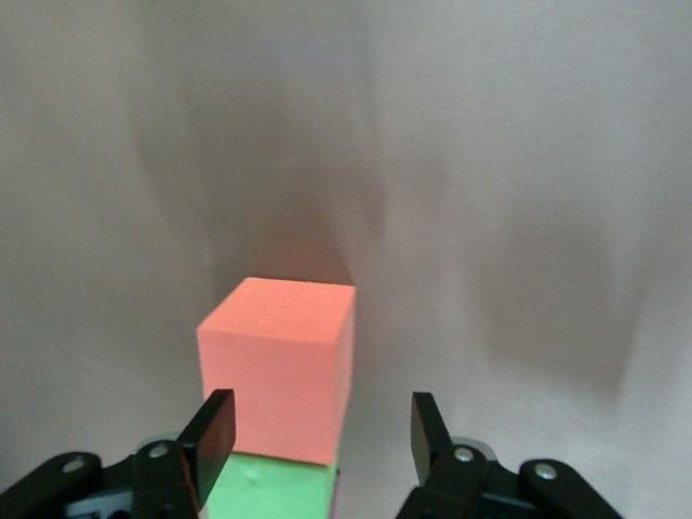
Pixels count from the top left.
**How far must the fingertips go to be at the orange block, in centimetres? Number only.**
3.6

